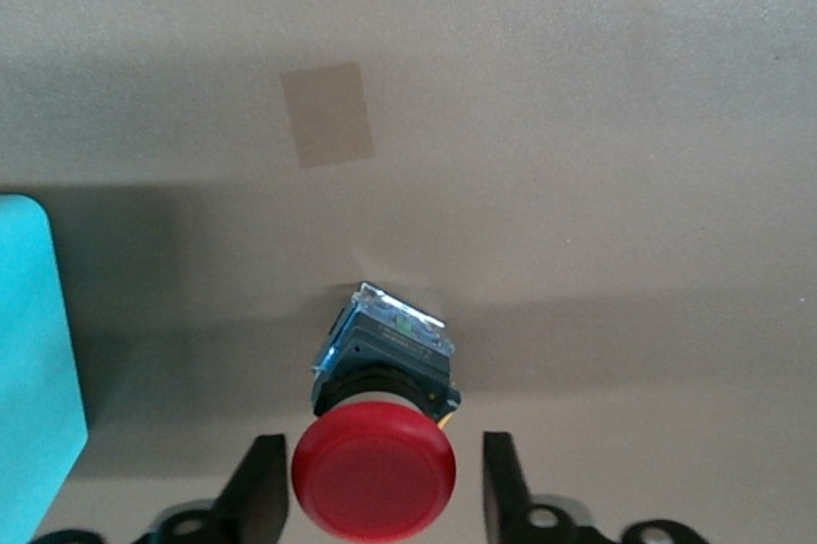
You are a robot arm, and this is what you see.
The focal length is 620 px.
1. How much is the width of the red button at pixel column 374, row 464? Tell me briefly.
Probably around 3.7 centimetres.
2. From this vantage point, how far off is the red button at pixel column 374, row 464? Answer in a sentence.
The camera is 13.7 centimetres from the red button at pixel column 374, row 464.
